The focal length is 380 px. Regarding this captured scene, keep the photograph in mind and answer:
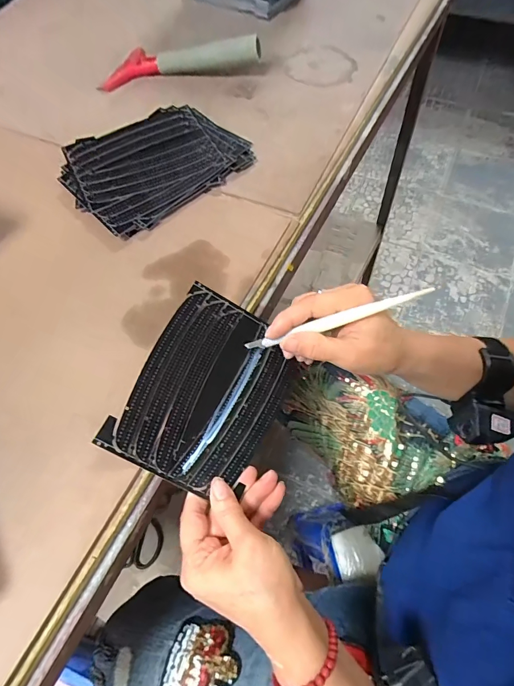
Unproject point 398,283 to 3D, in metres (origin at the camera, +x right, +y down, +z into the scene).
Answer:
(0.466, -0.191, 1.248)

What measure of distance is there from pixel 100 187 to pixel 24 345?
0.628 ft

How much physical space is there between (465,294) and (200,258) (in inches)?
42.76

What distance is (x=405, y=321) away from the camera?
1.180 metres

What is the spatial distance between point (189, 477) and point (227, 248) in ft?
0.727

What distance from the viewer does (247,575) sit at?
24.0 cm

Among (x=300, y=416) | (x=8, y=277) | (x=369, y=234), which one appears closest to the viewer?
(x=8, y=277)

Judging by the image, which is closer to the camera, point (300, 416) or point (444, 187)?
point (300, 416)

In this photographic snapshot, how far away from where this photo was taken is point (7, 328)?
35.7cm

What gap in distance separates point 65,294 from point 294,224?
0.785 ft

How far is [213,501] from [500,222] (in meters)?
1.443

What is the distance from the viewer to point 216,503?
11.04 inches

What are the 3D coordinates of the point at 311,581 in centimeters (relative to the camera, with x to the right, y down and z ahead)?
(10.8, 47.3, 72.4)

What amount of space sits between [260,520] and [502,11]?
1.616 meters

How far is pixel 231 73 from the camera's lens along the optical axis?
53.3 centimetres

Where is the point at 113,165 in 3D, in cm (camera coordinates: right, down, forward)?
(-16.1, -19.8, 44.5)

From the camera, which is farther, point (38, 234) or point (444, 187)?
point (444, 187)

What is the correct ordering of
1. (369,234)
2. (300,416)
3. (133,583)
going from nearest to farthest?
(300,416) → (133,583) → (369,234)

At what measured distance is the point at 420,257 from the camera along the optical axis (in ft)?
4.187

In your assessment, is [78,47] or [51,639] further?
[78,47]

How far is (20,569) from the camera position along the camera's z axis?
0.840ft

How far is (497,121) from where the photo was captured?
143.7cm

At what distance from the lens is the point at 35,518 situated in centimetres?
27.5
